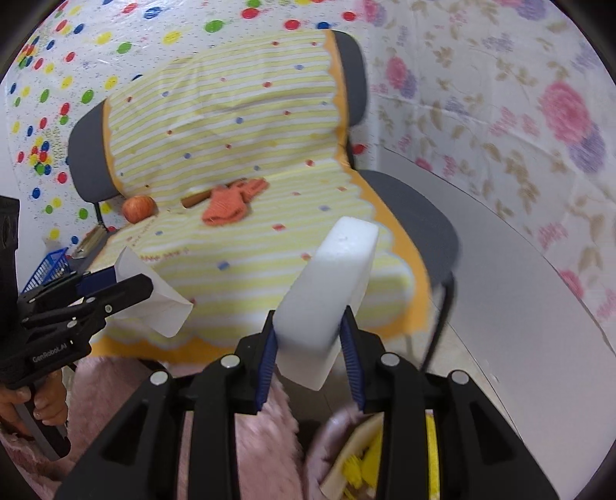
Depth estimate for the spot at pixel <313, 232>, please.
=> 31.4 cm.
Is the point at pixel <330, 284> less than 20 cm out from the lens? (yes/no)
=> Yes.
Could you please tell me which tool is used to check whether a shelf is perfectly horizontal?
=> A spirit level
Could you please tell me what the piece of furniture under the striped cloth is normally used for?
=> It is a chair, which is normally used for sitting on.
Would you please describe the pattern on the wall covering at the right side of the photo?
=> It has pink and purple flowers with beige leaves on a pale background.
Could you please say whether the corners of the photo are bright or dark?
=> Dark, almost black
